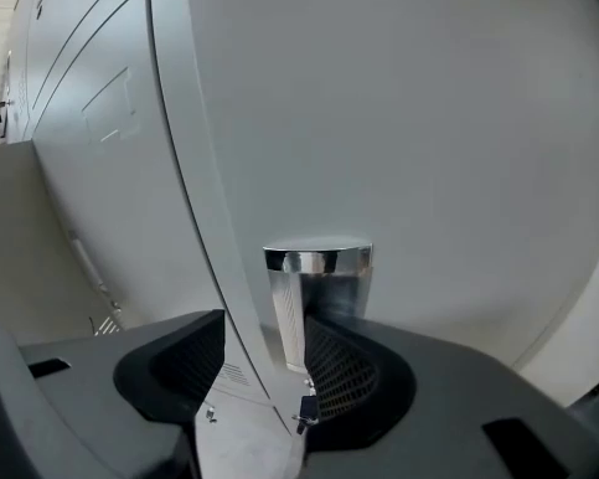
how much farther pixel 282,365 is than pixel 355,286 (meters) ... 0.05
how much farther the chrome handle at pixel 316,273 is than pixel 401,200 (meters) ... 0.02
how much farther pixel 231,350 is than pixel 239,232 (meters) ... 0.07
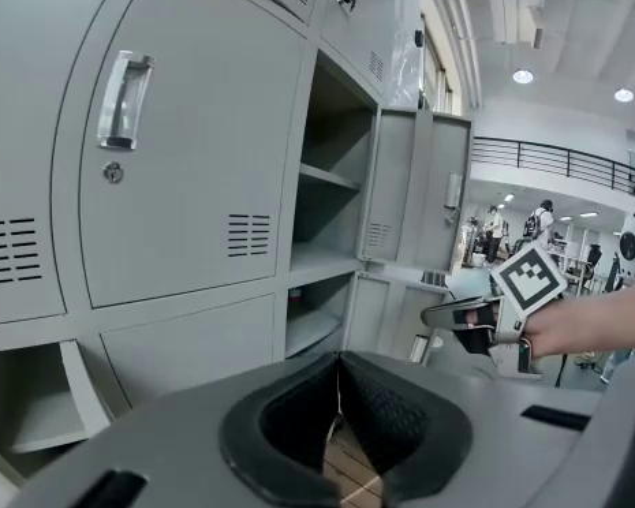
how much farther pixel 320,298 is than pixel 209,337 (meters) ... 0.45
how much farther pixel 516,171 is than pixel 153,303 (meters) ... 3.56
